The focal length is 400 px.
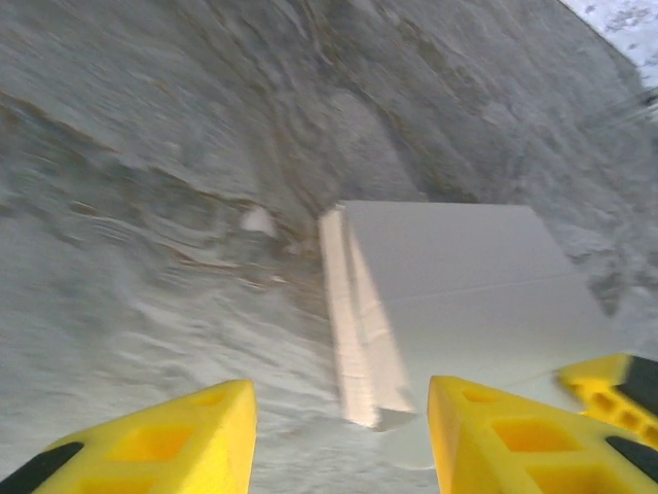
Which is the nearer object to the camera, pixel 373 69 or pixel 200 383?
pixel 200 383

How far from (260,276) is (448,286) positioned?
0.116 m

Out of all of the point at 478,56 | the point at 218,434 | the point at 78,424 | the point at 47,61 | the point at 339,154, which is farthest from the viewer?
the point at 478,56

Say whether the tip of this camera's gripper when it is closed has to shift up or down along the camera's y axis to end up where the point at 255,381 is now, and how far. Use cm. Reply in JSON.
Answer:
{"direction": "down", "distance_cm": 4.2}

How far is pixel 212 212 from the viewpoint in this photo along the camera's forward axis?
0.778ft

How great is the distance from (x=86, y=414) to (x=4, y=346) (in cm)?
4.7

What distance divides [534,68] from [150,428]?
20.95 inches

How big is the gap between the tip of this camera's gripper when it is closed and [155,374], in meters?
0.149

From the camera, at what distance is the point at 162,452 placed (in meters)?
0.073

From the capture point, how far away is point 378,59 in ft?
1.096

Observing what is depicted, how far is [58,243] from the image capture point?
194 millimetres

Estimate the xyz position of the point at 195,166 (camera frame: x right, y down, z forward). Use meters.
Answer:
(-0.081, -0.048, 0.237)

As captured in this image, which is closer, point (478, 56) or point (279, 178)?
point (279, 178)

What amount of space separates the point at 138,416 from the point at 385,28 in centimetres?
35.9

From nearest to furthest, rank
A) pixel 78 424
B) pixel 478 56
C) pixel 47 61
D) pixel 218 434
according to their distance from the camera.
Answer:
pixel 218 434 < pixel 78 424 < pixel 47 61 < pixel 478 56

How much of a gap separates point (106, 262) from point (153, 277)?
0.078 ft

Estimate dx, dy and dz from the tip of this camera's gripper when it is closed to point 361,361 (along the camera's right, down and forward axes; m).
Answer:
(0.015, 0.032, 0.144)

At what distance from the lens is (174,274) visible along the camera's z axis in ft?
0.720

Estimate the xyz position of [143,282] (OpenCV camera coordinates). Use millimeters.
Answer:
(-100, 18, 211)

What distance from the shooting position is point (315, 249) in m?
0.268

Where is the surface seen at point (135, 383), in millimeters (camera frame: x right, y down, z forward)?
(-99, 68, 200)

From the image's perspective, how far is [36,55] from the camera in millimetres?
205

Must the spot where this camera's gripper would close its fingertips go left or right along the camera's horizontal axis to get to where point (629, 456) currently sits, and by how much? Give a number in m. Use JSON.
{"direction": "right", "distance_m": 0.041}

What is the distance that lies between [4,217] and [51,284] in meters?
0.037

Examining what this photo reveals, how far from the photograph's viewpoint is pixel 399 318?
0.223m

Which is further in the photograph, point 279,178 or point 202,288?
point 279,178

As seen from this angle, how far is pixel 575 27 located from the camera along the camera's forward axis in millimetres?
544
